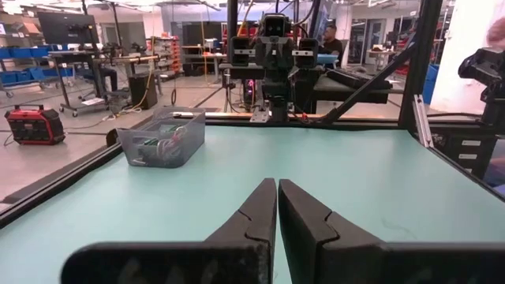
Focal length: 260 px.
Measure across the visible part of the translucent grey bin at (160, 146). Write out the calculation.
True size: about 20.6 cm
Opposite edges: (118, 137), (203, 137)
Size in pixels = 203 - 118 = 85 px
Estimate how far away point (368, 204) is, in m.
0.42
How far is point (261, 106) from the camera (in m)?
0.86
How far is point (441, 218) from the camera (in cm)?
38.0
